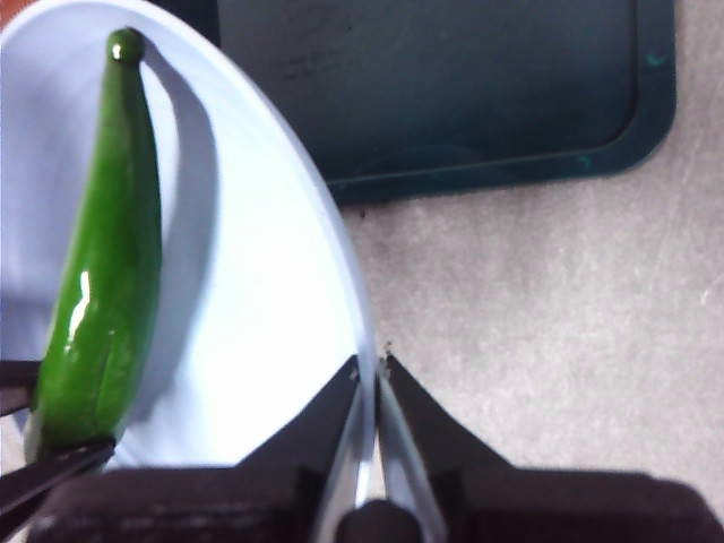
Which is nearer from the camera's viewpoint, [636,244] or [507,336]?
[636,244]

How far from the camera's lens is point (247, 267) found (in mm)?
159

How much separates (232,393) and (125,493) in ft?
0.407

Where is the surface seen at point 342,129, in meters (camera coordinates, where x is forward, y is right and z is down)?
(0.253, -0.014, -0.070)

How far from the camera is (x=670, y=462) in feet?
0.642

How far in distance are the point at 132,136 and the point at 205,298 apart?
56mm

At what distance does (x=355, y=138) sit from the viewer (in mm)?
250

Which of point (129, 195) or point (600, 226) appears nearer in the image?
point (129, 195)

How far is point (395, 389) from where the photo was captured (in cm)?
10.8

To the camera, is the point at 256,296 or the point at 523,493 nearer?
the point at 523,493

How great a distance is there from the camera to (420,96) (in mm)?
233

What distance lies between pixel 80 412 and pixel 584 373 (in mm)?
189

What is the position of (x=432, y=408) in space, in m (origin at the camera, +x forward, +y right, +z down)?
(0.100, 0.012, 0.027)

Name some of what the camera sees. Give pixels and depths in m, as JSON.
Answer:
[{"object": "pepper", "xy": [108, 261], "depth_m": 0.156}, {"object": "black tray", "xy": [442, 91], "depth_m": 0.227}]

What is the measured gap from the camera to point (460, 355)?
23.3cm

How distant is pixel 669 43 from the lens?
181 millimetres

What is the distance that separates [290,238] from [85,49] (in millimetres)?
89

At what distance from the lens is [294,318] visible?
152mm
